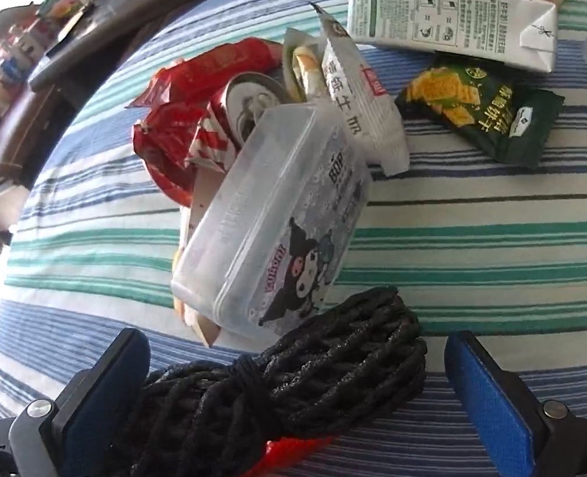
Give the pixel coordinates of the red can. [241, 103]
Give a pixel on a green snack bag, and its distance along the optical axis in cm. [484, 109], 15 centimetres
